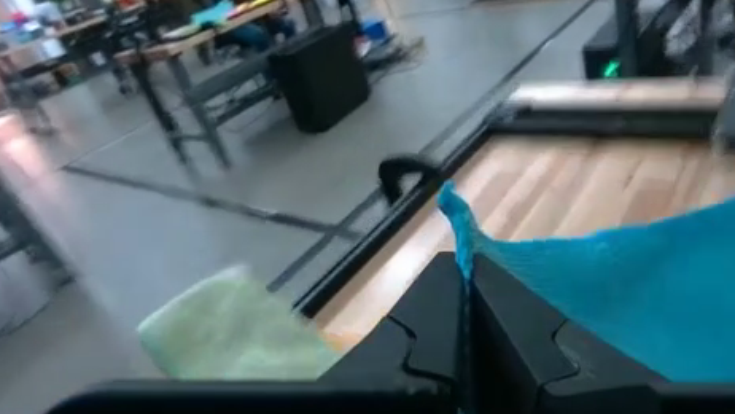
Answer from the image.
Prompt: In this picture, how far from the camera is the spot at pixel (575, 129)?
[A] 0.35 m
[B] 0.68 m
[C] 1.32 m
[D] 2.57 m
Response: B

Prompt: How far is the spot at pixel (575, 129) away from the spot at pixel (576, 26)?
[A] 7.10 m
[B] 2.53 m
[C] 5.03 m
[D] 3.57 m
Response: D

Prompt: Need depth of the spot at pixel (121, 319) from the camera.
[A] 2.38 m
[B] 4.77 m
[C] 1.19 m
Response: A

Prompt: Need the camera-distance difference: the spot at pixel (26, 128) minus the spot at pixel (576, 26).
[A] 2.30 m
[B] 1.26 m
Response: A

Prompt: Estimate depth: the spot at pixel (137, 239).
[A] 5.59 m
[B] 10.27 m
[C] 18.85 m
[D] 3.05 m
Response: D

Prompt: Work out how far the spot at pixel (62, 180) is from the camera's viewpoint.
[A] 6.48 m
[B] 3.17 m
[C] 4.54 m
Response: C

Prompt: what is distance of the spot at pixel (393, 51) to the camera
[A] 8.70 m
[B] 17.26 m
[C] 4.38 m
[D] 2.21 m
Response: C

